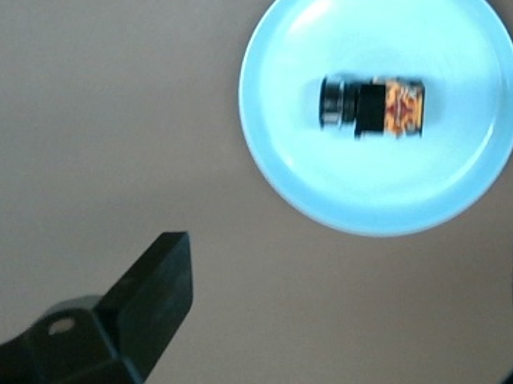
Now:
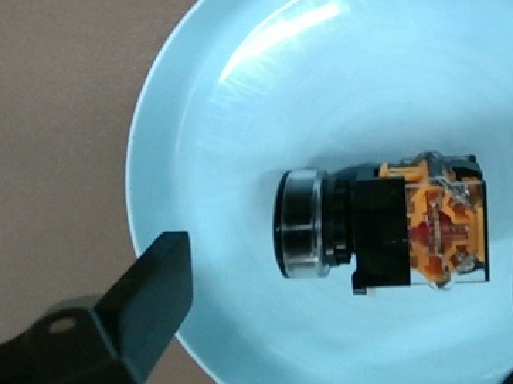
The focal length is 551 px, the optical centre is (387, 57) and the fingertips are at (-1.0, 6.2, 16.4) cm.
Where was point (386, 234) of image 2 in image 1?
[374, 108]
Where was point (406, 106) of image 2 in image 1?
[388, 51]
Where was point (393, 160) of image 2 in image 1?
[379, 78]
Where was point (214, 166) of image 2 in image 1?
[286, 72]
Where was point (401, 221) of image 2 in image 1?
[382, 103]
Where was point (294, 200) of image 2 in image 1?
[330, 89]
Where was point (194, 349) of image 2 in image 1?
[268, 167]
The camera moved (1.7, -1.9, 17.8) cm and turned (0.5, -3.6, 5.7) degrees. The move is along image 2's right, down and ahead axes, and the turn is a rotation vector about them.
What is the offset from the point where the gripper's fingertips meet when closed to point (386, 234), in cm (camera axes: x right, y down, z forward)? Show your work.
Same point in image 1: (374, 108)
Lens distortion: small
With the camera's turn undone = (374, 108) rotated by (-0.5, 3.6, -5.7) degrees = (414, 112)
Disparity in y = 112 − 234 = -122 px
Pixels from centre = 112 − 57 = 55 px
Depth = (focal length × move down − pixels from centre × move ahead) / disparity = (551 × (-1.9) − 55 × 17.8) / (-122) = (-1046.9 − 979) / (-122) = -2025.9 / (-122) = 16.6 cm
Right of the camera = (x − centre x) × depth / focal length = (386 − 387) × 16.6 / 551 = 0.0 cm
Down from the camera = (y − centre y) × depth / focal length = (234 − 57) × 16.6 / 551 = 5.3 cm
Offset = (right, down, depth) − fingertips = (0.0, 5.3, 16.6) − (-1.0, 6.2, 16.4) = (1.0, -0.9, 0.2) cm
Between the fingers? yes
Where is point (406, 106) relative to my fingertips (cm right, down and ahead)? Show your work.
Same point in image 1: (388, 51)
Lens distortion: small
With the camera's turn undone = (388, 51) rotated by (-0.5, 3.6, -5.7) degrees = (422, 54)
Disparity in y = 54 − 106 = -52 px
Pixels from centre = 54 − 57 = -3 px
Depth = (focal length × move down − pixels from centre × move ahead) / disparity = (551 × (-1.9) − (-3) × 17.8) / (-52) = (-1046.9 − (-53.4)) / (-52) = -993.5 / (-52) = 19.1 cm
Right of the camera = (x − centre x) × depth / focal length = (406 − 387) × 19.1 / 551 = 0.7 cm
Down from the camera = (y − centre y) × depth / focal length = (106 − 57) × 19.1 / 551 = 1.7 cm
Offset = (right, down, depth) − fingertips = (0.7, 1.7, 19.1) − (-1.0, 6.2, 16.4) = (1.7, -4.5, 2.7) cm
Between the fingers? no
